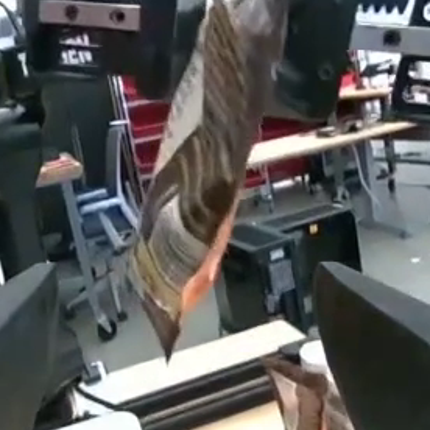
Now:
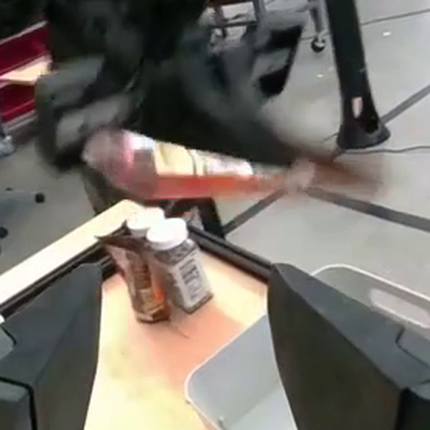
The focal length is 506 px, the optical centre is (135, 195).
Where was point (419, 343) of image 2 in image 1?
on the gripper
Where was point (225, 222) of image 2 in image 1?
hidden
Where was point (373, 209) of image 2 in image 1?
out of view
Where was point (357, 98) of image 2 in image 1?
out of view
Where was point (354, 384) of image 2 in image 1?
on the gripper
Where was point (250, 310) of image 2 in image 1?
out of view
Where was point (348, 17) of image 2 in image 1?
out of view
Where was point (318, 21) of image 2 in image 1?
out of view
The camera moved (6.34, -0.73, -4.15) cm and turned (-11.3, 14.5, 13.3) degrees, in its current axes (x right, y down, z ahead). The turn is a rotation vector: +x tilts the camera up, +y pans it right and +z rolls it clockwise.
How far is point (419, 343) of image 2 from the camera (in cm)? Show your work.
Same point in image 1: it moves with the camera, so can't triangulate
Depth: about 6.9 cm
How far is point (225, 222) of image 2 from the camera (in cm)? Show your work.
Same point in image 1: hidden, so can't triangulate
Depth: about 231.1 cm
